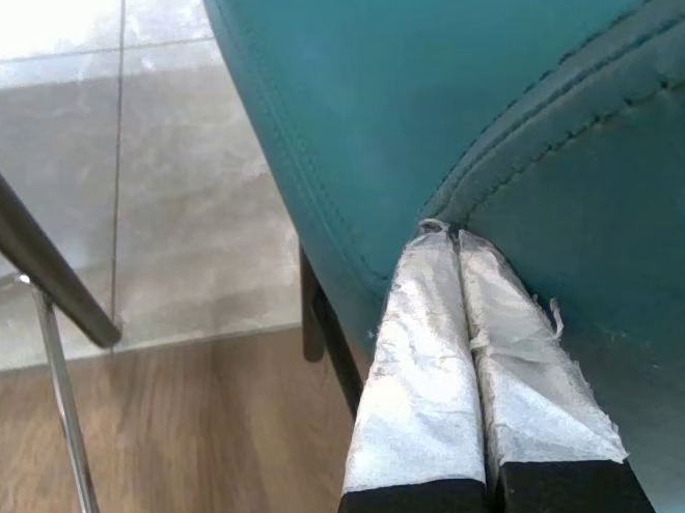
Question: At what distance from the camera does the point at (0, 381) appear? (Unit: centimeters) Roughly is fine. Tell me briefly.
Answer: Approximately 84 centimetres.

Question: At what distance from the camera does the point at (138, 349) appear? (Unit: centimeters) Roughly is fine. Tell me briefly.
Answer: Approximately 87 centimetres.

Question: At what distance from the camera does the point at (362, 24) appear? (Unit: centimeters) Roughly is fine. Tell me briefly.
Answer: Approximately 27 centimetres.

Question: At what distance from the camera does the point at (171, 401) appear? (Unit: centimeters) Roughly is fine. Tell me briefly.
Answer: Approximately 83 centimetres.

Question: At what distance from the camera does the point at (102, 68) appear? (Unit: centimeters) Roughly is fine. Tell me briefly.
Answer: Approximately 113 centimetres.

